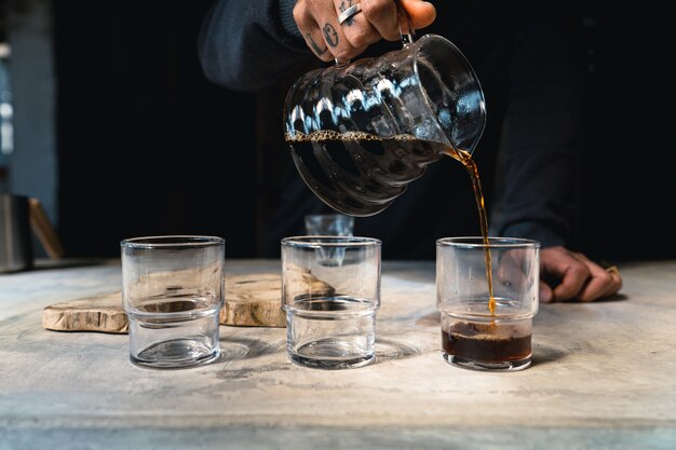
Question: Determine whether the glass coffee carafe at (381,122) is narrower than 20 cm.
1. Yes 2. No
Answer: 1

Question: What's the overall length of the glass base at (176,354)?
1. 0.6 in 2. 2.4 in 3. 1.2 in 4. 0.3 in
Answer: 2

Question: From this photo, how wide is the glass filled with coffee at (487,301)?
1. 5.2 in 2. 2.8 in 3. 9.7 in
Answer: 2

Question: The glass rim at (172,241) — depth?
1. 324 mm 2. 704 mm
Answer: 2

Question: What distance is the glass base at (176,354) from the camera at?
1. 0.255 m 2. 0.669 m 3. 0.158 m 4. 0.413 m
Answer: 2

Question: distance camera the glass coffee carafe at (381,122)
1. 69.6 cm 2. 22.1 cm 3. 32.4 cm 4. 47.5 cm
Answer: 1

